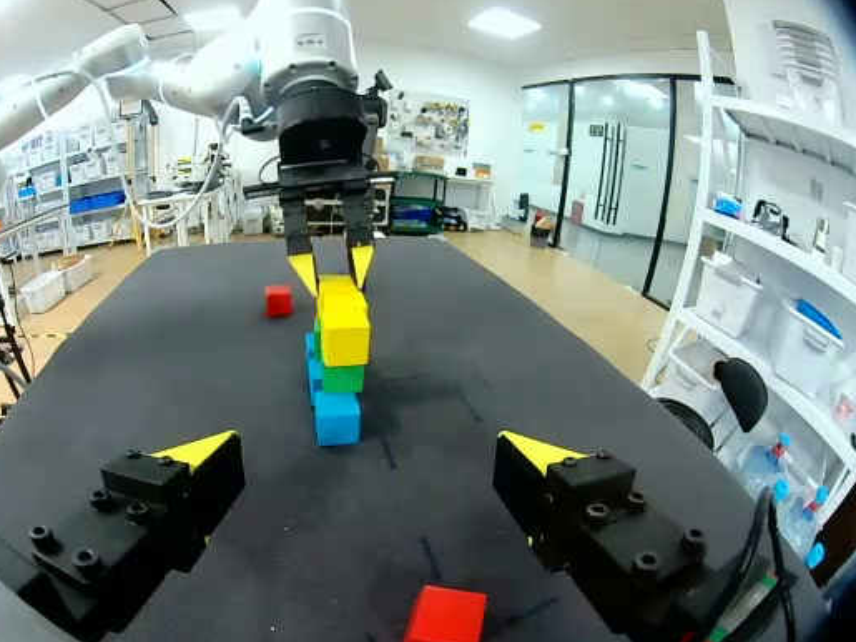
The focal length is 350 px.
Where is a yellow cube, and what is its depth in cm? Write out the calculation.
Position in the image: (343, 318)
Edge pixels: (321, 329), (369, 329)
Size in pixels = 369 - 321 = 48 px
Physical size ≈ 3.1 cm
Distance = focal length · physical size / size in pixels = 350 · 3.1 / 48 = 22.6 cm
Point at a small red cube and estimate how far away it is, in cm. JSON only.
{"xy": [276, 293], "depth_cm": 42.1}
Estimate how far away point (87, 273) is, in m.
2.38
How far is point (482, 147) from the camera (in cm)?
437.2
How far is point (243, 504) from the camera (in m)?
0.19
